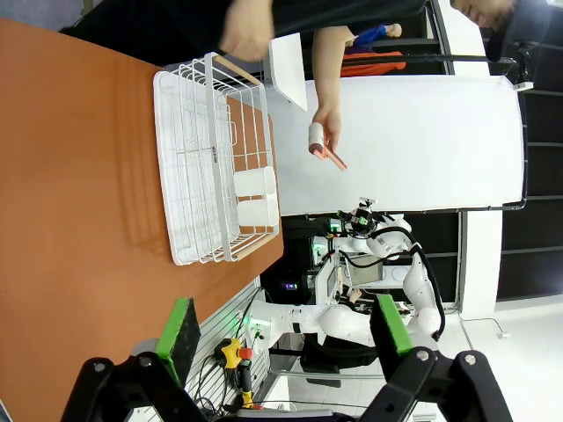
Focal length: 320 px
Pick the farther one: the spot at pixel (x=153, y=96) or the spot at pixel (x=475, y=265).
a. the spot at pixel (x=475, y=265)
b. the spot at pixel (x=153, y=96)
a
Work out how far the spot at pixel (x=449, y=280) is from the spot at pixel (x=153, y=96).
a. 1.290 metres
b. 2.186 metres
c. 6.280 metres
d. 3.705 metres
d
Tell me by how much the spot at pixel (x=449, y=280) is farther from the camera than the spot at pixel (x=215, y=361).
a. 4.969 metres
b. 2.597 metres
b
